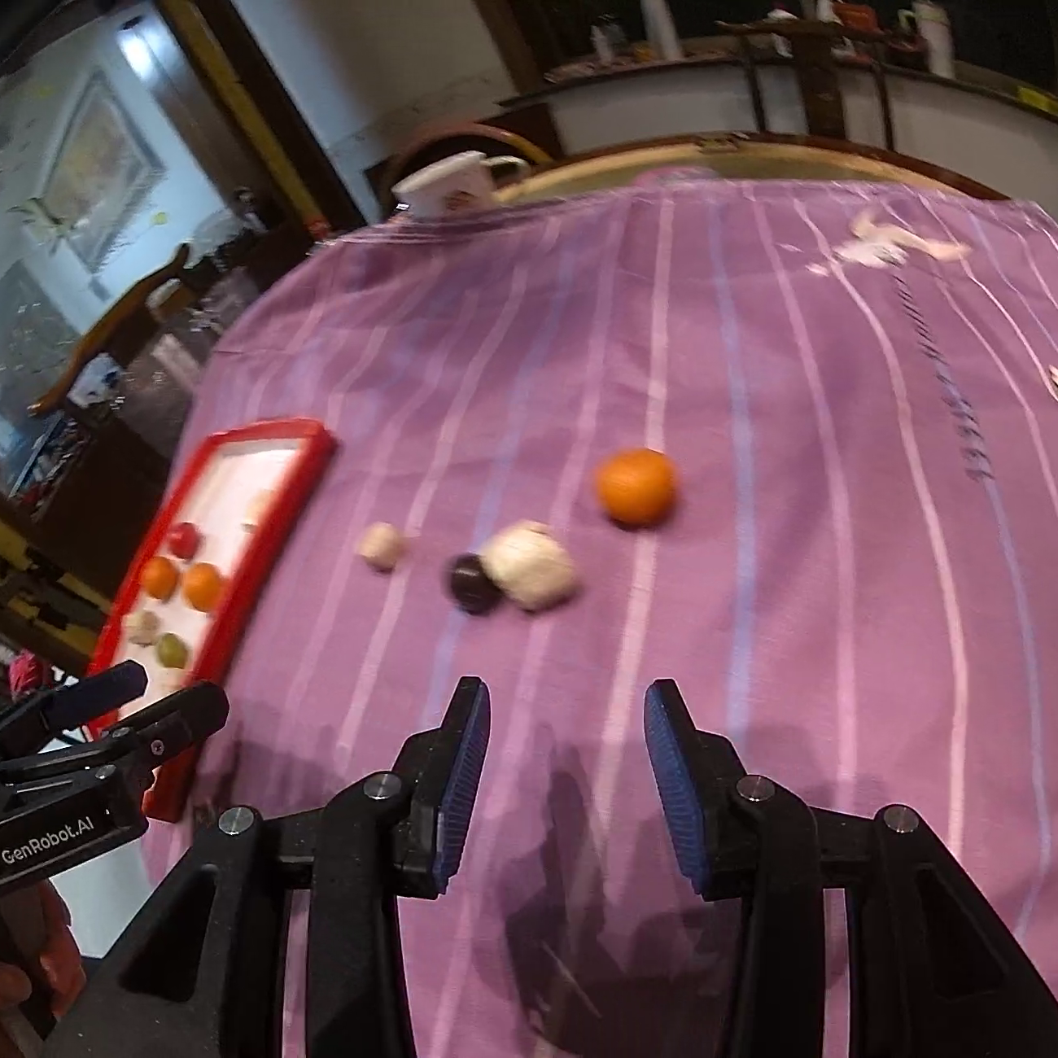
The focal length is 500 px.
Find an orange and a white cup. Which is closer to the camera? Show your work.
Orange: pixel (636, 483), depth ≈ 20.0 cm
White cup: pixel (455, 185), depth ≈ 39.5 cm
Comparison: 20.0 < 39.5
Closer to the camera: orange
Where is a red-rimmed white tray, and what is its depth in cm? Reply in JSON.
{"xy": [278, 456], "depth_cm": 36.4}
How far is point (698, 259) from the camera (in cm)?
32.2
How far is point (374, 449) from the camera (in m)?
0.311
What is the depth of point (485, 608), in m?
0.221
